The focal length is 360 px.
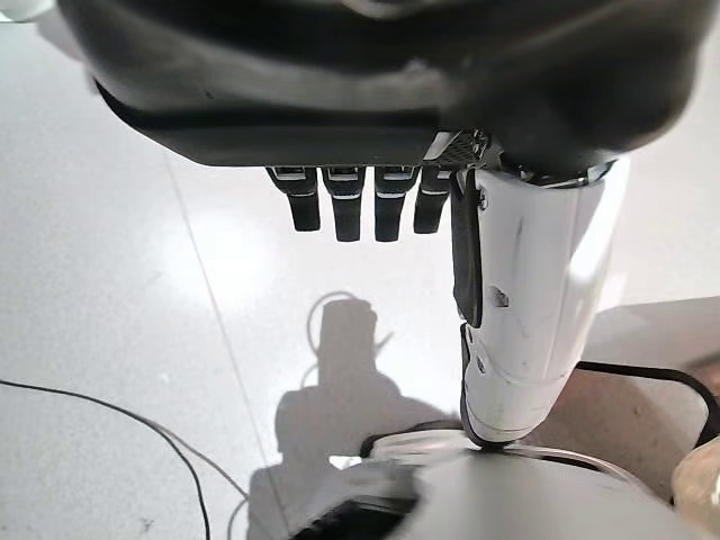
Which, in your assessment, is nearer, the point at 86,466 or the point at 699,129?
the point at 86,466

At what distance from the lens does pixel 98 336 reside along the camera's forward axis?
0.572 meters

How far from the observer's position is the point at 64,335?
570 mm

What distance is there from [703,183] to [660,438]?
0.483m

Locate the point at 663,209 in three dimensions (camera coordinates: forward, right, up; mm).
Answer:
(682, 546, 101)

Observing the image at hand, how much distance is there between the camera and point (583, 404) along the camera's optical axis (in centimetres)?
58.2

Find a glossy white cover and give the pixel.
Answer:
(528,304)

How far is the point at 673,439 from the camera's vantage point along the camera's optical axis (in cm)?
57.1

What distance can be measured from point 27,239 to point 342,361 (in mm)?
554

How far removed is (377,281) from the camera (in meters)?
0.625

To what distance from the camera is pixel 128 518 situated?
1.683 ft

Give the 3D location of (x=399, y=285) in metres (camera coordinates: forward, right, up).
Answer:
(0.626, 0.052, -0.036)

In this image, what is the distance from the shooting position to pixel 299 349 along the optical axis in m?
0.584

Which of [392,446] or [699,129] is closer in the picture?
[392,446]

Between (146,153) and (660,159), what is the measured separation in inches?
37.83

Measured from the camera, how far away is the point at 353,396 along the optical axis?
569 mm

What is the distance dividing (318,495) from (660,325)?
0.623 meters
